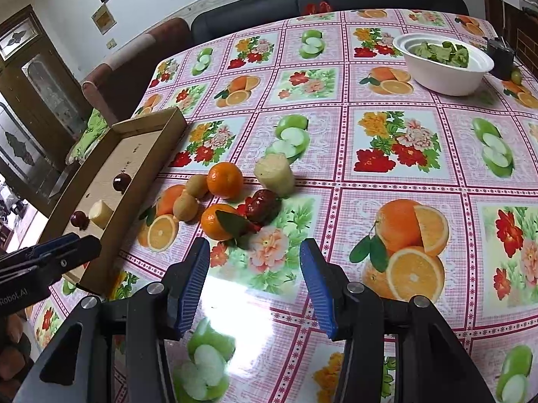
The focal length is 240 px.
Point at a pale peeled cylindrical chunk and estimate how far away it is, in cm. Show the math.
Pixel: (275, 169)
Edges: (263, 156), (290, 195)
Span in pixels = √((290 − 263)² + (195 − 156)²) = 47 px
Actual span ≈ 4.3 cm
Distance = focal length × actual span / span in pixels = 240 × 4.3 / 47 = 22.0 cm
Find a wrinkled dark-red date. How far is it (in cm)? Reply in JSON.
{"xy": [262, 207], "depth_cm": 20.1}
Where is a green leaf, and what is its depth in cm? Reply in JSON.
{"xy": [232, 223], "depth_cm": 18.9}
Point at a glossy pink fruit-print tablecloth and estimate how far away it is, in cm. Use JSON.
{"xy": [399, 157], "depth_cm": 19.5}
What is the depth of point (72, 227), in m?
0.316
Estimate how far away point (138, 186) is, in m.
0.279
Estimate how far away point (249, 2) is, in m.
1.193
